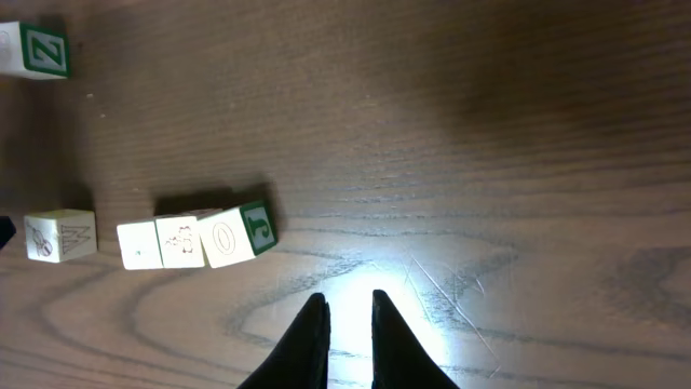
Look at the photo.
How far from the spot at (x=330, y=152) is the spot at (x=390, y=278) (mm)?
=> 81 mm
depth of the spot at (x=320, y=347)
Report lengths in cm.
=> 7.1 cm
